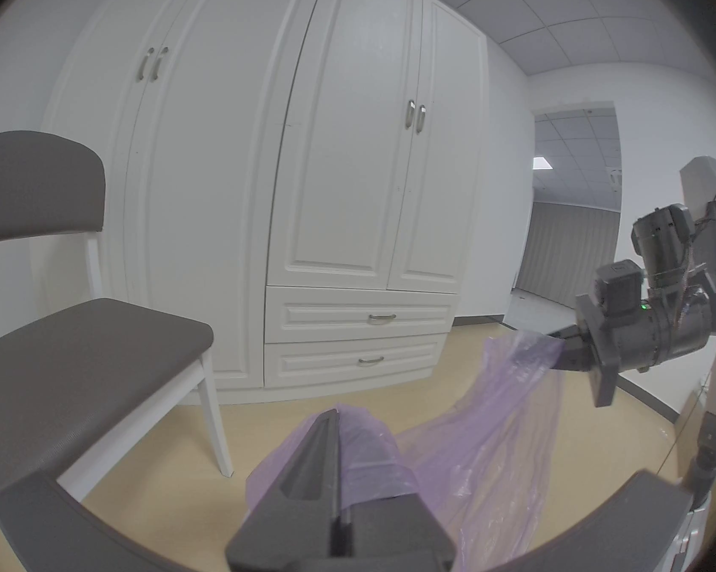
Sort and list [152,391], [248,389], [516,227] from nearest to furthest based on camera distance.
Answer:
1. [152,391]
2. [248,389]
3. [516,227]

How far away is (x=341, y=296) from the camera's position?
2.260ft

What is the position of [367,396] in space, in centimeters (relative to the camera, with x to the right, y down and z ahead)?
(4.5, 45.1, 84.1)

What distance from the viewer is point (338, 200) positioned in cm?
60.9

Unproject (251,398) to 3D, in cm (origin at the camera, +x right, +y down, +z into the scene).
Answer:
(-37.1, 39.5, 66.2)

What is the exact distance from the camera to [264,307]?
59.7 cm

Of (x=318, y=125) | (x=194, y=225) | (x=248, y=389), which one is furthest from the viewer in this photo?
(x=248, y=389)

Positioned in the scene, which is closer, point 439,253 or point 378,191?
point 378,191

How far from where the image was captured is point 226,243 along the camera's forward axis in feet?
1.67

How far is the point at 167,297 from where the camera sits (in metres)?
0.47

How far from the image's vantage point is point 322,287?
2.151ft

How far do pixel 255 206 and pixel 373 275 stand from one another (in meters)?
0.41

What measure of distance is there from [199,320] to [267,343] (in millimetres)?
215

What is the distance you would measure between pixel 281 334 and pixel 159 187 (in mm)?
532

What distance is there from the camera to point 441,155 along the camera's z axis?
28.15 inches

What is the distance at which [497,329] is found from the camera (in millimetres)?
2004

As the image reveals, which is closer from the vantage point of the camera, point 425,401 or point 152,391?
point 152,391

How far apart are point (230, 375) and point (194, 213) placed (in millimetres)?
498

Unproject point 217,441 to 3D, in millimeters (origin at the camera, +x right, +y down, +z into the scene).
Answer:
(-303, 338, 353)

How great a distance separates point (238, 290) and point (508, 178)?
7.543ft

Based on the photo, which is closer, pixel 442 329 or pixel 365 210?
pixel 365 210

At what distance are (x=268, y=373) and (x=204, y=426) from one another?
11.00 inches

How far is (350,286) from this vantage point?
697 mm
